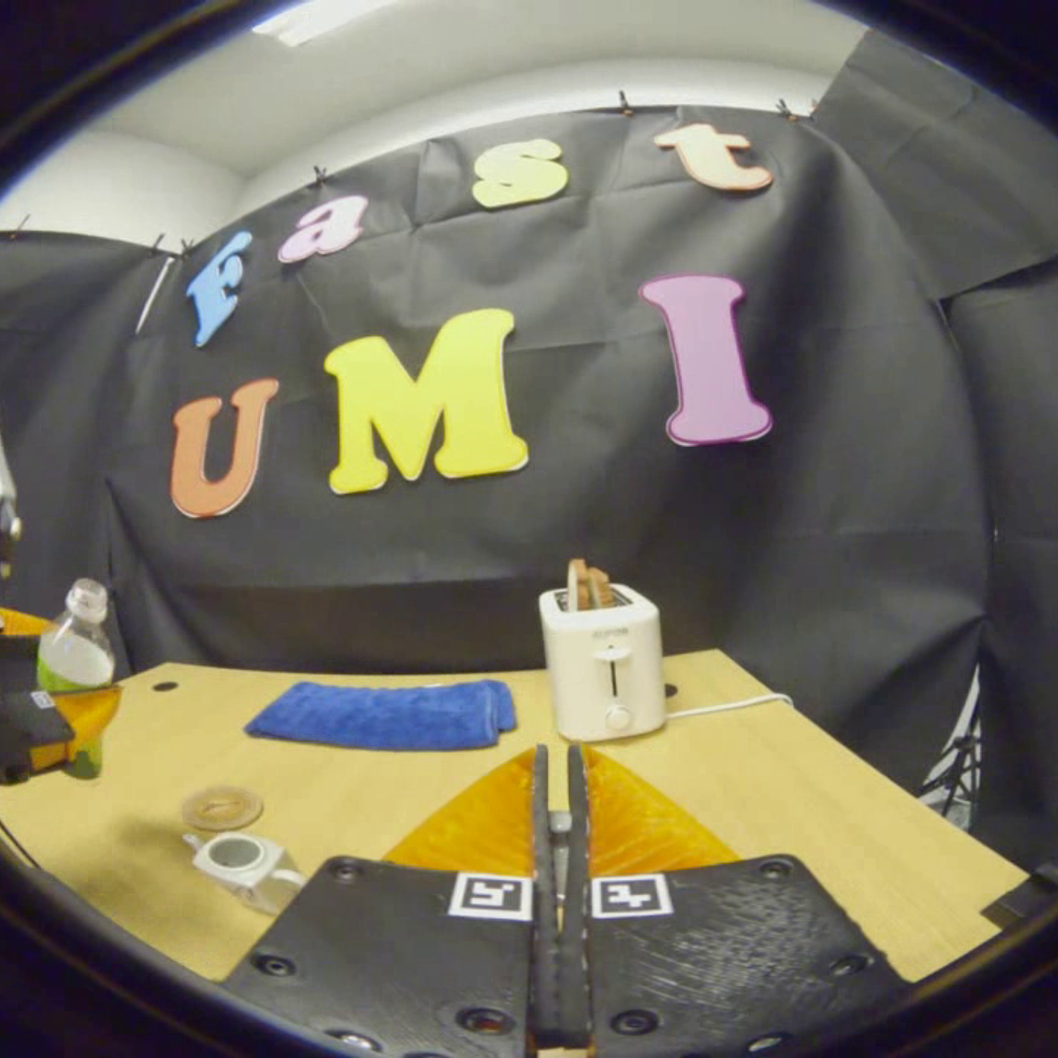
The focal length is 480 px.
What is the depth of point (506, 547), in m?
0.740
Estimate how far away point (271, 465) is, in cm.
79.7
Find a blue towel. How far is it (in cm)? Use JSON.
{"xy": [457, 714], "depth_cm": 59.8}
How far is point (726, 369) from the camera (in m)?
0.612
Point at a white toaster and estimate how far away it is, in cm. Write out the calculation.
Location: (600, 641)
Opposite edges: (547, 667), (659, 659)
Size in pixels = √((659 - 547)² + (667 - 659)²) = 112 px
Real size ≈ 12.1 cm
Depth = focal length × real size / size in pixels = 480 × 12.1 / 112 = 51.9 cm
